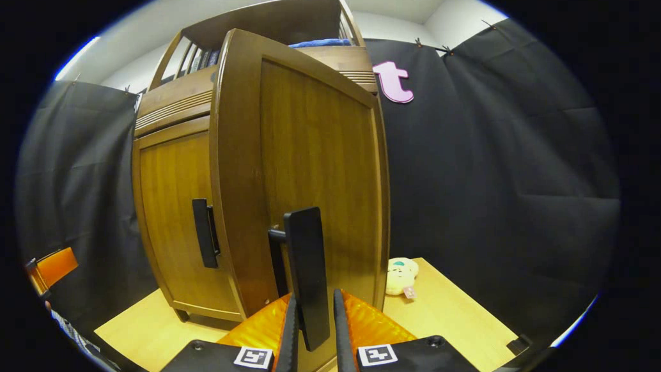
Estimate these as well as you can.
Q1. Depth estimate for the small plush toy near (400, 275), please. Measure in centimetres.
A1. It's roughly 59.8 centimetres from the lens.

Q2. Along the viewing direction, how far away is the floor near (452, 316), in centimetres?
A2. Roughly 39.5 centimetres from the viewpoint.

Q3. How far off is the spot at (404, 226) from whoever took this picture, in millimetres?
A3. Roughly 879 millimetres from the viewpoint.

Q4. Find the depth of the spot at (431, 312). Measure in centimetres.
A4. It's roughly 44.0 centimetres from the lens.

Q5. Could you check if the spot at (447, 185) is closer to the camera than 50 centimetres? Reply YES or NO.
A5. NO

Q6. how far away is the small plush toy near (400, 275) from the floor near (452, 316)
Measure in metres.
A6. My estimate is 0.249 metres.

